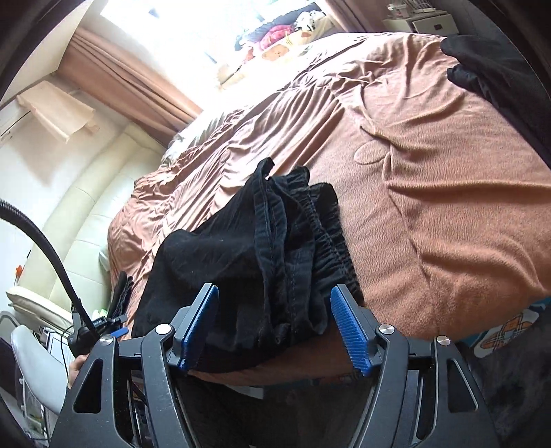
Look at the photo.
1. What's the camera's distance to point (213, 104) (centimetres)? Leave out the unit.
145.3
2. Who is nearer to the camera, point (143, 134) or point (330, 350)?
point (330, 350)
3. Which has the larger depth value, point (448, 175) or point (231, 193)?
point (231, 193)
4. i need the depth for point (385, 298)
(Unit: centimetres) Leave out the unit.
16.7
